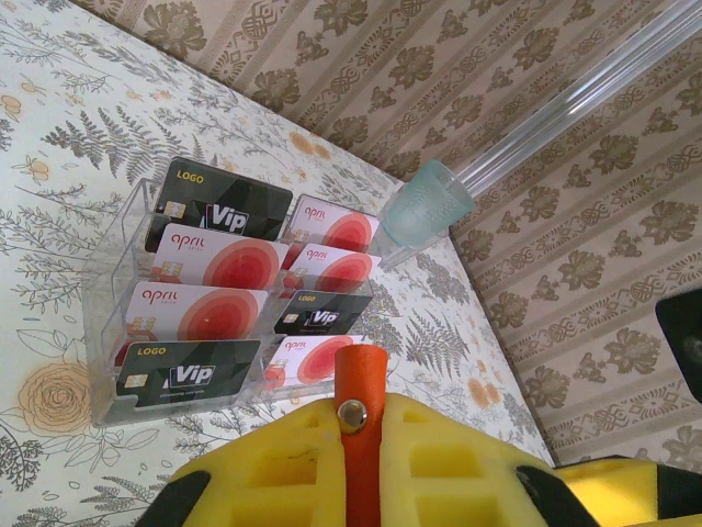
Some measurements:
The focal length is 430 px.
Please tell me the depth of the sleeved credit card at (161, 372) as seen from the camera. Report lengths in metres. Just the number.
0.247
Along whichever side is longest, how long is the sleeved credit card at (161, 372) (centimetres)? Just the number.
8.2
